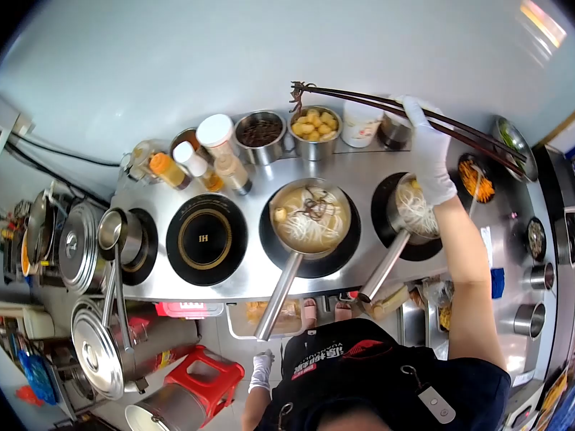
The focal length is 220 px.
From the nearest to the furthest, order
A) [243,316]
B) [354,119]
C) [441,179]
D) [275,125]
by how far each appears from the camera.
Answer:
[441,179]
[354,119]
[275,125]
[243,316]

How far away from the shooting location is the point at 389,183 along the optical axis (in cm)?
64.7

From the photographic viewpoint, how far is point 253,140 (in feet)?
2.125

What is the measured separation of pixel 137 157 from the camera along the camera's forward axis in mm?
630

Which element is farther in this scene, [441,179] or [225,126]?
[225,126]

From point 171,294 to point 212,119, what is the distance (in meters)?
0.735

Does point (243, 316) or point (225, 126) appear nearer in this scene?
point (225, 126)

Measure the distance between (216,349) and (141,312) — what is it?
0.561m

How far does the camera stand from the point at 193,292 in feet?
2.775

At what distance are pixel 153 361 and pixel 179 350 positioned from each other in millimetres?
243

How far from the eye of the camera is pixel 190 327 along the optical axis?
1134 millimetres

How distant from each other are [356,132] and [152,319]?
1263 millimetres

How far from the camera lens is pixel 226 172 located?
0.535 metres

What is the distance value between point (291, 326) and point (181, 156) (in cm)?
77.5

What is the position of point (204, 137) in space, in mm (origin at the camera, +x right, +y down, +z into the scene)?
(-250, -236, 601)

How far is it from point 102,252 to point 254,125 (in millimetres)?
699

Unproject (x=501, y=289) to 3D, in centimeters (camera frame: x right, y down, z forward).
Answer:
(75.3, 25.0, 46.7)

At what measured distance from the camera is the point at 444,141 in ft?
0.741

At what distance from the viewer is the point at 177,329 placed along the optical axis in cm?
100.0

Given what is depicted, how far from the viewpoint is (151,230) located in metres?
0.662

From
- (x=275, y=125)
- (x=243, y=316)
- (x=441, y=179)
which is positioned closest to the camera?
(x=441, y=179)

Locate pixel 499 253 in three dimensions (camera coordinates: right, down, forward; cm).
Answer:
(77.4, 12.7, 51.5)

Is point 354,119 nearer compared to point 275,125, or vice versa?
point 354,119
